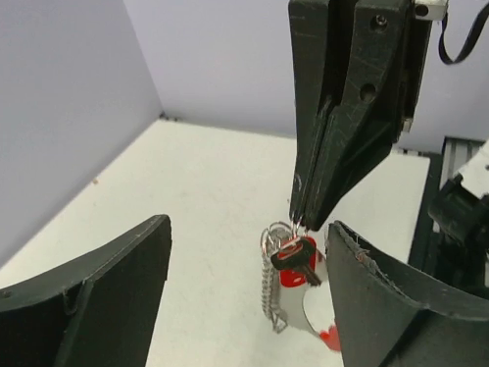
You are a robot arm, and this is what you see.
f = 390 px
**Sideways adjustment for the small key at (x=293, y=256) in inches? Roughly is fine.**
right 1 in

**How much distance separates the camera from the small key at (x=293, y=256) in inches? Roughly is fine.**
8 in

